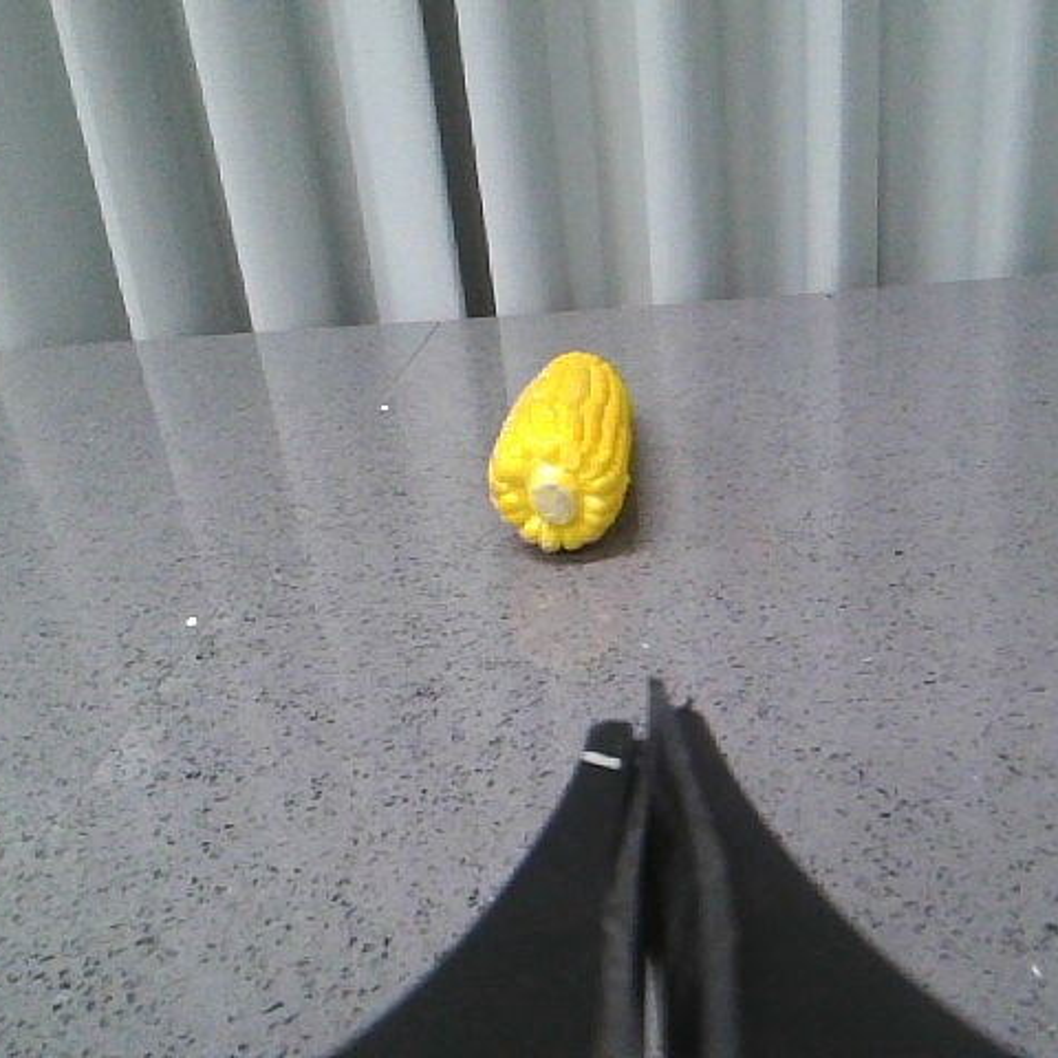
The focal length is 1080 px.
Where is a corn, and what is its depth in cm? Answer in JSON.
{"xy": [558, 472], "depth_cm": 37.6}
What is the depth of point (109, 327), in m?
0.799
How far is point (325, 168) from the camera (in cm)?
76.4
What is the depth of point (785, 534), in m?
0.398
